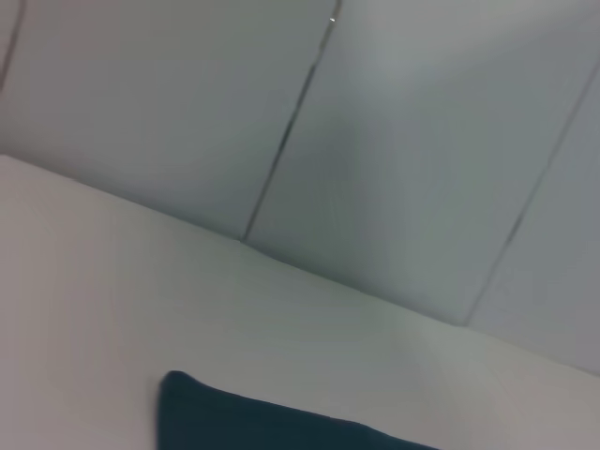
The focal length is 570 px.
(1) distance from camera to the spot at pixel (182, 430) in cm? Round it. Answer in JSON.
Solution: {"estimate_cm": 39}
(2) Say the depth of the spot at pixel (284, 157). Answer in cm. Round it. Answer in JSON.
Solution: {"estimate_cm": 84}
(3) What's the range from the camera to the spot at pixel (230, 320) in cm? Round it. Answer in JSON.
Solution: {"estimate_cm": 59}
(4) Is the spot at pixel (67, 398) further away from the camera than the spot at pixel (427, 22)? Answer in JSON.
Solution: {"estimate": false}
